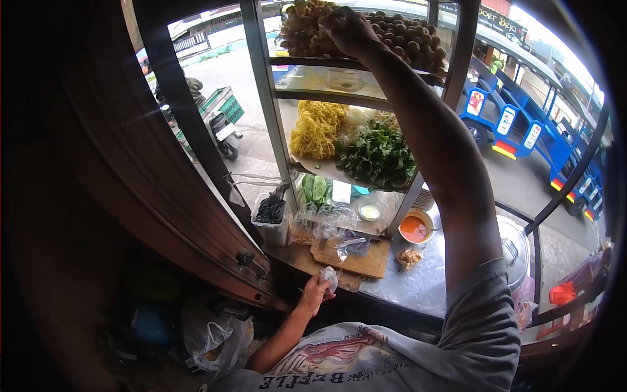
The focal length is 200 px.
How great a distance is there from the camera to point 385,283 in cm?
62.2

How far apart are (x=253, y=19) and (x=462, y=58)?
1.180ft

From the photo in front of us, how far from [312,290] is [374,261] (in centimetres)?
27.6

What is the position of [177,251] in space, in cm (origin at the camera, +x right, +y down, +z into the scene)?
(-16.3, 7.4, 19.8)

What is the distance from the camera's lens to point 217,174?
45.0 cm

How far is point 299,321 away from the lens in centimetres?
43.4

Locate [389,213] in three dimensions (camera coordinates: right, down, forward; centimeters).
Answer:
(30.6, 9.0, 74.9)

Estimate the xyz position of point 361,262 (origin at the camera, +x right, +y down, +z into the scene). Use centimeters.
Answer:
(17.4, 24.9, 65.5)

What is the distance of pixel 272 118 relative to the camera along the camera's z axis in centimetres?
43.5

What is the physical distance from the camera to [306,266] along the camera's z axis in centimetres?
68.3

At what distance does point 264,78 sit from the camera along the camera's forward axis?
1.171ft

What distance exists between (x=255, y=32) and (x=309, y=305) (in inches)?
24.37

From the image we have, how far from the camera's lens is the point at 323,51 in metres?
0.360

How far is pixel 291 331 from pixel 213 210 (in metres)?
0.354

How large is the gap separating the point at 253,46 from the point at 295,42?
13.2cm

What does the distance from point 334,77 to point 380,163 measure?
24.7cm

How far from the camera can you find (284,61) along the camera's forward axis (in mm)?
353

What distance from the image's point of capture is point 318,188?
0.776m
